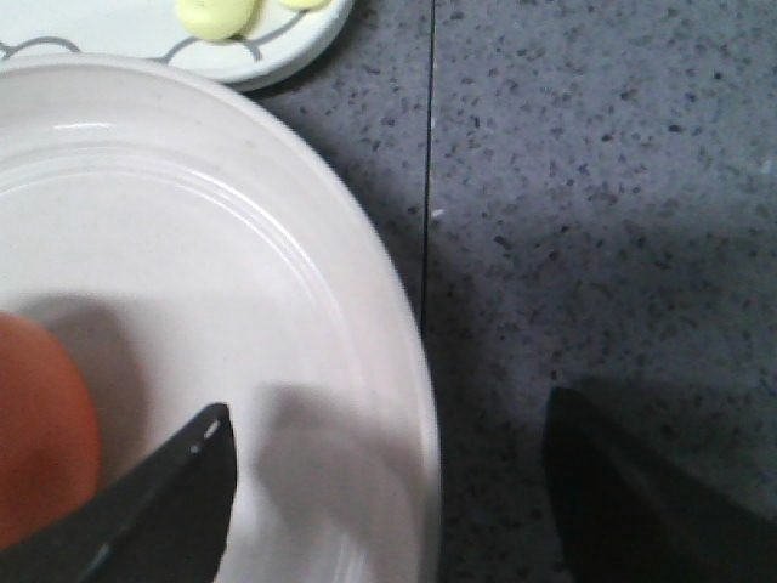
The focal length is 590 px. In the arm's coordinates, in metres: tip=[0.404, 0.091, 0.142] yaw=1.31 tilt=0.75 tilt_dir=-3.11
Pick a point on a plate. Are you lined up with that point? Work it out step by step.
Plate: pixel (203, 266)
Going straight down, the gripper lands at: (395, 440)
Gap right in the picture: about -0.050 m
Gap up in the picture: about 0.046 m
Picture right, in the arm's axes = (cos(yaw), sin(yaw)) = (cos(1.31), sin(1.31)) = (0.258, 0.966)
Picture up, in the arm's axes = (-sin(yaw), cos(yaw)) = (-0.966, 0.258)
Move = gap right * picture right + gap up * picture up = -0.050 * (0.258, 0.966) + 0.046 * (-0.966, 0.258) = (-0.057, -0.036) m
Target = tip + move = (0.404, 0.091) + (-0.057, -0.036) = (0.347, 0.055) m
Distance to move = sqrt((-0.057)^2 + (-0.036)^2) = 0.067 m
Lined up (within 0.02 m)? 0.067 >= 0.02, so no
